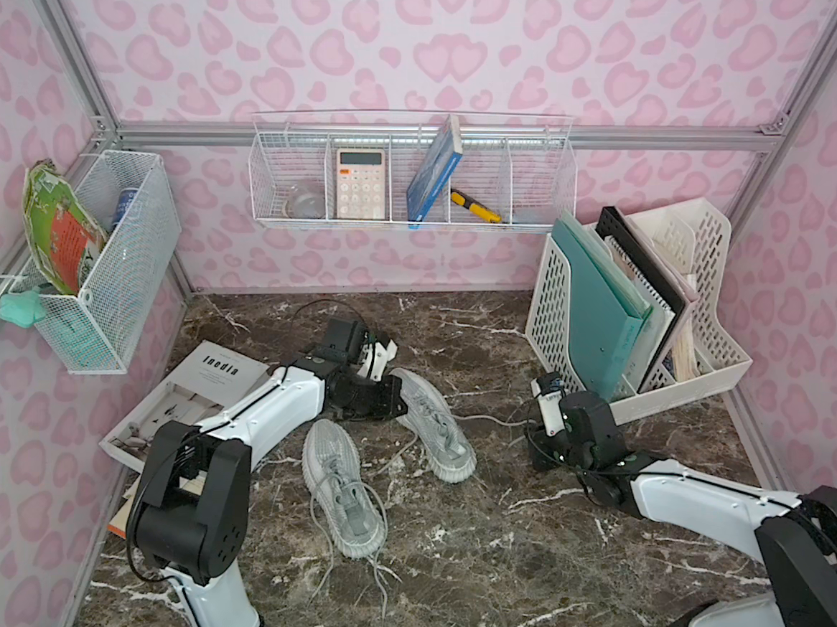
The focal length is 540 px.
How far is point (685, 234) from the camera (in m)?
0.963
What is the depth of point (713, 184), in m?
1.073
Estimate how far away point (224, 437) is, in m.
0.515
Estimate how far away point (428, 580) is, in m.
0.835
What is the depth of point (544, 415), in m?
0.828
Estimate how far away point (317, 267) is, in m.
1.227
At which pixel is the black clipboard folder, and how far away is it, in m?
(612, 224), 0.910 m
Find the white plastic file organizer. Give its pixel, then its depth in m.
(712, 354), 1.078 m
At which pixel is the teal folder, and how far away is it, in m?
(610, 312), 0.785 m
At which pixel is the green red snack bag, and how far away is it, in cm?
(63, 236), 76.6 cm
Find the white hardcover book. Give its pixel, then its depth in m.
(214, 373), 1.034 m
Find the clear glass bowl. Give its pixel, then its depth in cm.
(304, 206), 95.8 cm
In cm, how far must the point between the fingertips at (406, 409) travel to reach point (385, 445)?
10.3
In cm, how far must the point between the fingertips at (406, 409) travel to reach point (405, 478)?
12.5
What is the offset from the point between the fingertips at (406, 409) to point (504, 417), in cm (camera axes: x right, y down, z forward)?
18.4, 2.8, 9.5
